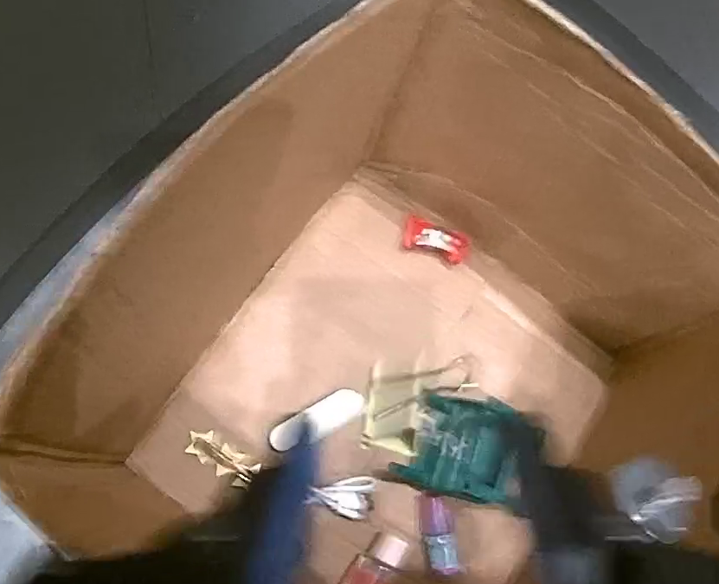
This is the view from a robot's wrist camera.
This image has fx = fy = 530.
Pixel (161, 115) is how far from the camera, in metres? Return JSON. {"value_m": 0.293}
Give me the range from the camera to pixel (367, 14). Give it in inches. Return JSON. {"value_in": 7.6}
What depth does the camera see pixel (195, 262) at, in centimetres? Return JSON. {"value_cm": 22.2}
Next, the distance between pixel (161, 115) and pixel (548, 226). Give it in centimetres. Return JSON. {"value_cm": 25.7}
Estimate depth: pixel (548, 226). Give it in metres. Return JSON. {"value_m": 0.335}
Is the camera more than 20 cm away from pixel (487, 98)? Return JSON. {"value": true}
